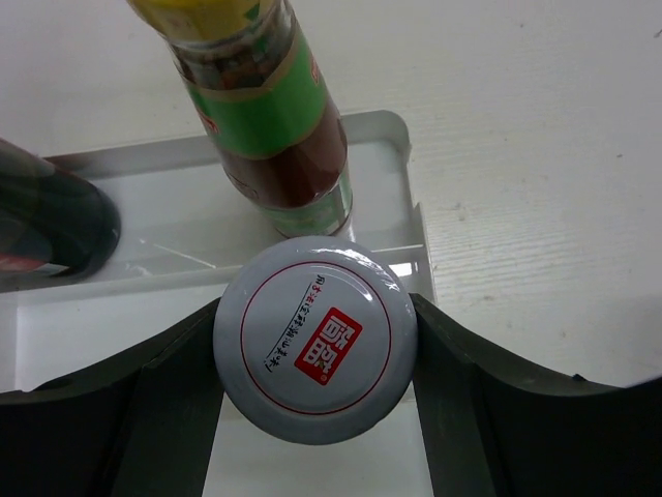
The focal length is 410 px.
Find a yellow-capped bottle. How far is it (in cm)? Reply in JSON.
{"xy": [244, 61], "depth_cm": 9.3}
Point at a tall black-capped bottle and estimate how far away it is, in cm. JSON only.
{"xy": [58, 222], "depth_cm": 21.3}
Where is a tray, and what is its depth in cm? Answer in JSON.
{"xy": [191, 230], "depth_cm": 26.2}
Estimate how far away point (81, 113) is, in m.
0.29
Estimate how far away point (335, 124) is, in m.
0.15
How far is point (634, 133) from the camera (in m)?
0.25
